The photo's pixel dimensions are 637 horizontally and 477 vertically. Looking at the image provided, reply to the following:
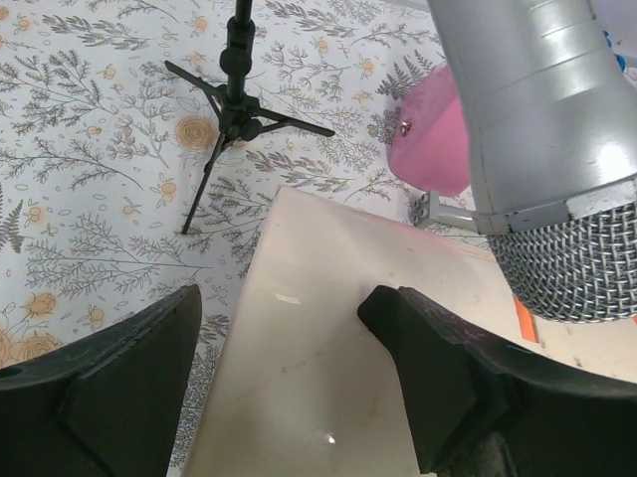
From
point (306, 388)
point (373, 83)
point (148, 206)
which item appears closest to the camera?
point (306, 388)

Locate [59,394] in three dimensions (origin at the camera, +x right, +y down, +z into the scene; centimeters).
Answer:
(-3.8, 2.3, 5.9)

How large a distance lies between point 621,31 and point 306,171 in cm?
49.7

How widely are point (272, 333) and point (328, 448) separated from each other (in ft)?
0.13

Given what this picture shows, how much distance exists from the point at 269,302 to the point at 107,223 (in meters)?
0.29

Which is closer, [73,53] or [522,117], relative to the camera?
[522,117]

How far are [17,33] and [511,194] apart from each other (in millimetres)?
503

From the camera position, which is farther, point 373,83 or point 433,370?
point 373,83

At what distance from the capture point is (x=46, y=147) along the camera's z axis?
1.257 feet

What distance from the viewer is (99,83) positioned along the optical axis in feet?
1.36

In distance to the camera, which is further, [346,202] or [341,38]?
[341,38]

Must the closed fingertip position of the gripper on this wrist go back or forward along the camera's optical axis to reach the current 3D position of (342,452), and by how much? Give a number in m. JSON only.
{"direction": "back", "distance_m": 0.020}

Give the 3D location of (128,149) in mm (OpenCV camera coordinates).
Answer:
(-182, -86, 402)

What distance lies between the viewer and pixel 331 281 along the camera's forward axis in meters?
0.15

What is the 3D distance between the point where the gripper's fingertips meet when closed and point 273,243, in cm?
2.0

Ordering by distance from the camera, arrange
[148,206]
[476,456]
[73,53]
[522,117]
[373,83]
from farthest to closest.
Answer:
[373,83]
[73,53]
[148,206]
[522,117]
[476,456]

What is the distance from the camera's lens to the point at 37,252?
353 millimetres

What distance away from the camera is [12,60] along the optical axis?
40.2 centimetres

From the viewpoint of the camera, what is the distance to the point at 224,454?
12.0 cm

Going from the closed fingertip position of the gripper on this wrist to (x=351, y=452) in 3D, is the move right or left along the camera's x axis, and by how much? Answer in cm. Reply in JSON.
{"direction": "right", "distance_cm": 2.0}

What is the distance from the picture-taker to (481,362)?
83 millimetres

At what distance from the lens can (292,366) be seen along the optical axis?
135 mm

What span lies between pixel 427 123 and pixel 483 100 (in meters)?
0.30

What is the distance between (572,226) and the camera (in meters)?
0.10

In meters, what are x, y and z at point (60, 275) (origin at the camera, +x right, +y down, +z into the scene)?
(-0.221, 0.032, 0.352)

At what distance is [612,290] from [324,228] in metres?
0.10

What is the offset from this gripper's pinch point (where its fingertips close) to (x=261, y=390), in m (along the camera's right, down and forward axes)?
(-0.008, 0.026, -0.019)
